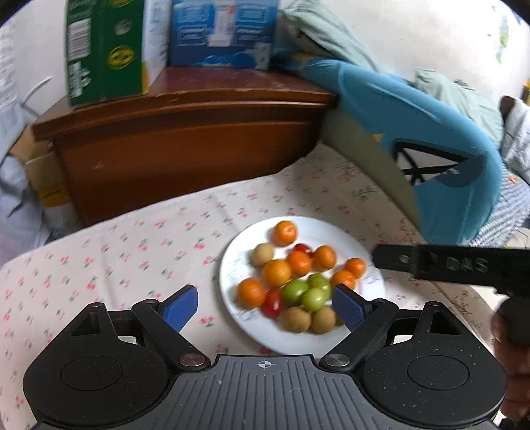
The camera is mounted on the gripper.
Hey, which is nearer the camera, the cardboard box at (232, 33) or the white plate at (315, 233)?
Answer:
The nearer one is the white plate.
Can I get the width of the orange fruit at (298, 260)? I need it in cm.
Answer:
Around 2.8 cm across.
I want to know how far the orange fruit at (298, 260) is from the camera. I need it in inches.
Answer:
11.4 in.
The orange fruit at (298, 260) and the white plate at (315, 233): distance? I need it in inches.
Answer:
The distance is about 3.0 in.
